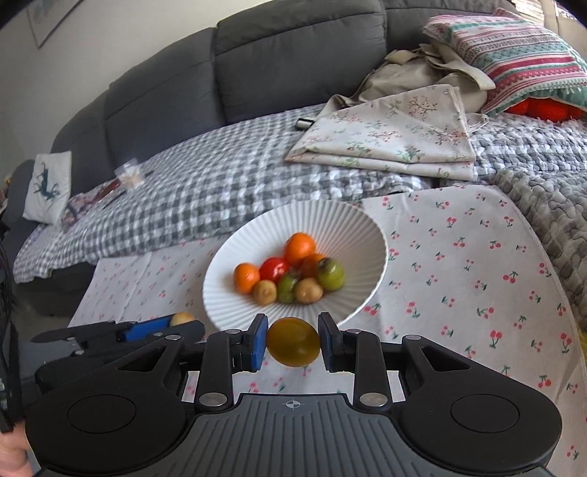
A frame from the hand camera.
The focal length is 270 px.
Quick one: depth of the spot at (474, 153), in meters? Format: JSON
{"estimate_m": 0.317}
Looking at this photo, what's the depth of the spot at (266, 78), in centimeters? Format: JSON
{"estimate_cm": 72.3}
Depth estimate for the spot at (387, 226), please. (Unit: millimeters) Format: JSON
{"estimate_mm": 339}
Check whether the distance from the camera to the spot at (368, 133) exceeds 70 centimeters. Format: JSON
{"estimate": false}
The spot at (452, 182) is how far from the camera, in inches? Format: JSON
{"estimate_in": 13.2}
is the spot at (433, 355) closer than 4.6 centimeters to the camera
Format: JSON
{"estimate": false}
